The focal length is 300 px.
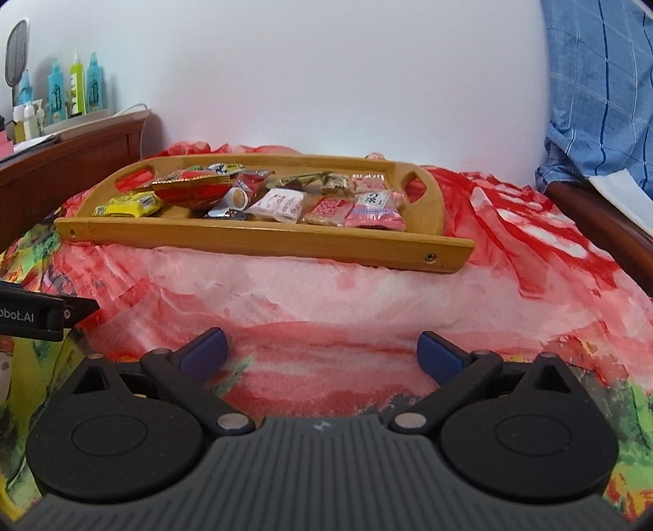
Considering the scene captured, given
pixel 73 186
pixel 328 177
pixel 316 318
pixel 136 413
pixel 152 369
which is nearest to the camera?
pixel 136 413

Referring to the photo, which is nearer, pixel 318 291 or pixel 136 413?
pixel 136 413

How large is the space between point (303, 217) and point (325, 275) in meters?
0.07

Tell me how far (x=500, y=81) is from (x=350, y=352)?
67.8 centimetres

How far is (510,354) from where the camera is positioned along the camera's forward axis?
0.14 m

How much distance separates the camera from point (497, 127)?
0.56m

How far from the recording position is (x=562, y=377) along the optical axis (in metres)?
0.06

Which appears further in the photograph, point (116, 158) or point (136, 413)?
point (116, 158)

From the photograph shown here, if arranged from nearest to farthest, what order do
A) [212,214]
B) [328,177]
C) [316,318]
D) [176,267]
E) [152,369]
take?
[152,369], [316,318], [176,267], [212,214], [328,177]

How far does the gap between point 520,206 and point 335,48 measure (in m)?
0.48

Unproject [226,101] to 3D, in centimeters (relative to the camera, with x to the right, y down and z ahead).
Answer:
(-22.8, -37.5, 62.5)

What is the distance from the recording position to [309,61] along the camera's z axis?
0.56m

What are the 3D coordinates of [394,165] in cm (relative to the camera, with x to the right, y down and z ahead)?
(10.1, -13.4, 40.9)

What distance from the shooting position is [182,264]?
20.8 centimetres

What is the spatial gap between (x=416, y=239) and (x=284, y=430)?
6.60 inches

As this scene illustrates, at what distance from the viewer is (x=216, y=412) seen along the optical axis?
0.06 metres

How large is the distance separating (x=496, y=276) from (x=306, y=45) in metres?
0.60

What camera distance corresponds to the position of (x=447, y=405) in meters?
0.06

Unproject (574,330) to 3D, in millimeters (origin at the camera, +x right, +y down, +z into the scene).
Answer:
(181, 50, 159)

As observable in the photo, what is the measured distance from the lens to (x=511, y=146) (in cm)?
56.9

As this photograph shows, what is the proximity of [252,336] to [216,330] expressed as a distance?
0.132 ft

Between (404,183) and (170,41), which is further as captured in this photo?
(170,41)

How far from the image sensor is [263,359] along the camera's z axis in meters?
0.15
